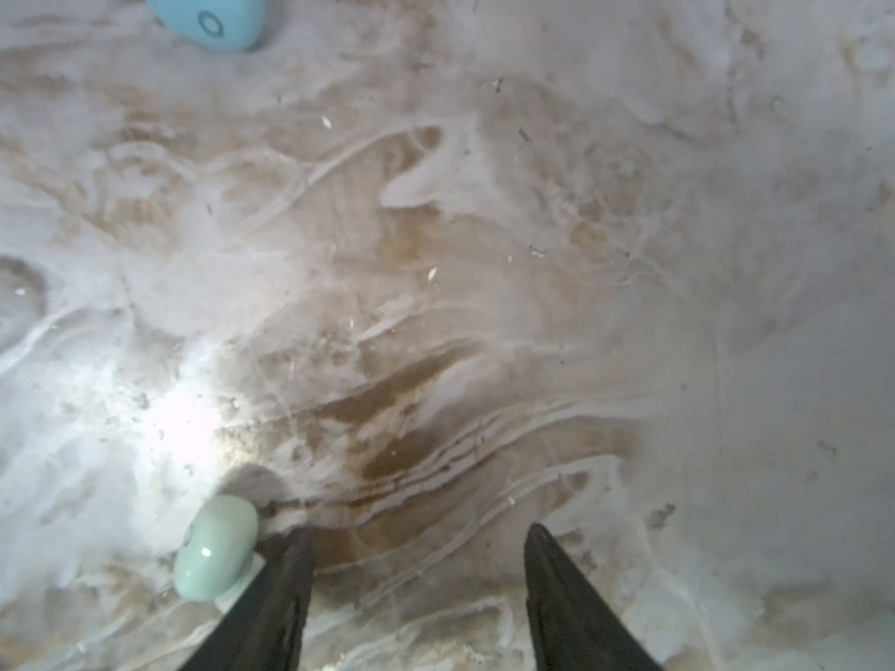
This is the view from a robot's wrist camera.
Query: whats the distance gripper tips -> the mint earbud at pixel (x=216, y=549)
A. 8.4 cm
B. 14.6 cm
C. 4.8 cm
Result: C
